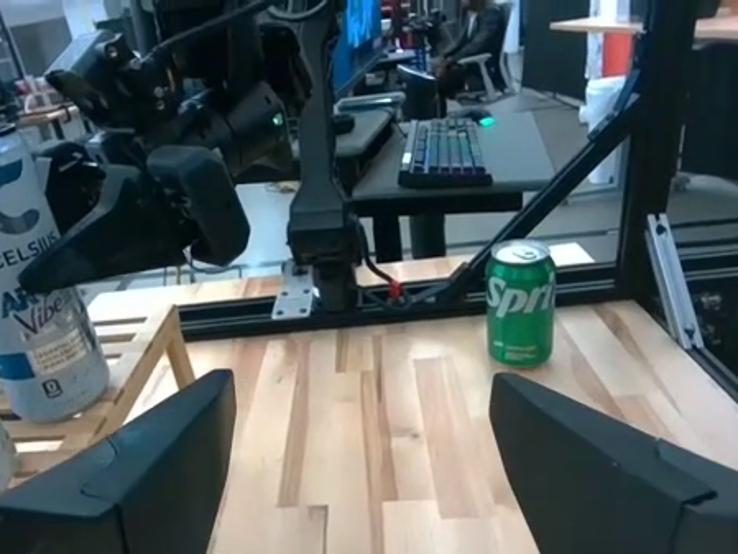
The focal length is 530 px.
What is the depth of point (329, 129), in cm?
61.0
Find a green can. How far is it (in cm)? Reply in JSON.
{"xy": [520, 270], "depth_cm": 50.6}
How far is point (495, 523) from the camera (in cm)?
39.9
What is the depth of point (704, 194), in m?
3.11
